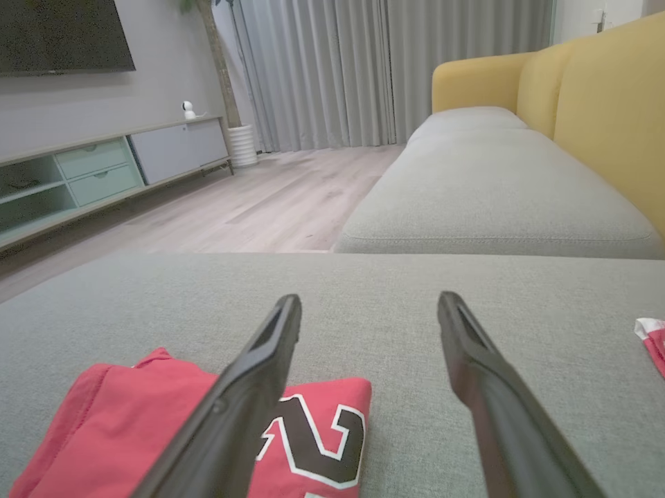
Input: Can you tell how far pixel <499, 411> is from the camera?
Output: 6.2 centimeters
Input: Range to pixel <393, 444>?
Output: 19.1 centimeters
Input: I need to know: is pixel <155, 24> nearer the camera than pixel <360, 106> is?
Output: yes
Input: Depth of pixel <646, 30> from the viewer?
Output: 68.1 centimeters
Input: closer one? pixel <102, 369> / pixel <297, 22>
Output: pixel <102, 369>
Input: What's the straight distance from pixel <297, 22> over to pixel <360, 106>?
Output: 97.3 centimeters
